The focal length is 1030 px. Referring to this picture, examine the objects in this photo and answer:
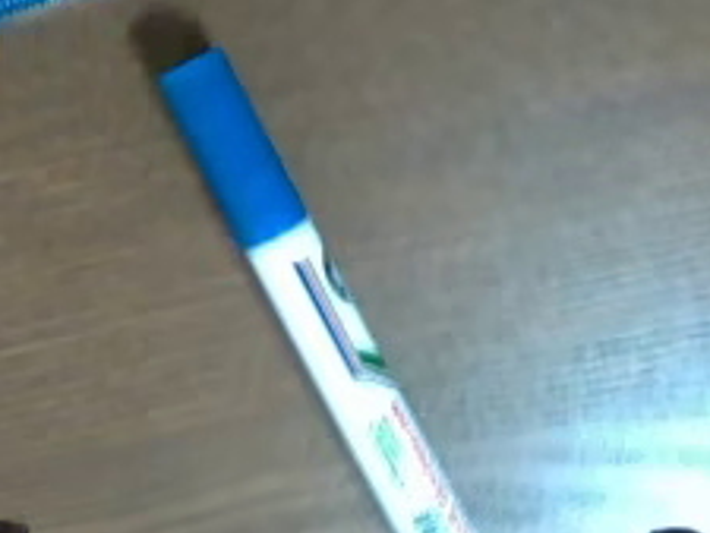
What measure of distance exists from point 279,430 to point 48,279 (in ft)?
0.19

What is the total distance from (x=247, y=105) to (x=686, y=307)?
0.11 metres

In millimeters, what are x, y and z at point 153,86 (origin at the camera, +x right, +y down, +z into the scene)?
(-41, -37, 205)

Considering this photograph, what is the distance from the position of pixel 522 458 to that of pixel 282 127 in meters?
0.09

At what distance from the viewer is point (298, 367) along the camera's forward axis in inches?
8.81

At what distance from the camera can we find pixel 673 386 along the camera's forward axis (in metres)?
0.24

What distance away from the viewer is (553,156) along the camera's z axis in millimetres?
219

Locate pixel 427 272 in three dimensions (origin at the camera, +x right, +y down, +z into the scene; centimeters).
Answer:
(1.6, 0.1, 22.2)

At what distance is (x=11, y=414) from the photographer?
0.22 metres

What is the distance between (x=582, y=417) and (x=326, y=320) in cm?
6.8

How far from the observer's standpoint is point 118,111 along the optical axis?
0.673 feet

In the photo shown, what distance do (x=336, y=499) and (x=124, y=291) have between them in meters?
0.07

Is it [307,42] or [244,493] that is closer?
[307,42]

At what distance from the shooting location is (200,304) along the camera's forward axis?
21.7 centimetres

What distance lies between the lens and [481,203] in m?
0.22

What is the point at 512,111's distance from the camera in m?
0.22

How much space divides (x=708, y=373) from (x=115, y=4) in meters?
0.15

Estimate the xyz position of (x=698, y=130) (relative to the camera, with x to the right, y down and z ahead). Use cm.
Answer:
(7.5, -3.0, 22.2)

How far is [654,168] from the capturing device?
0.22 metres
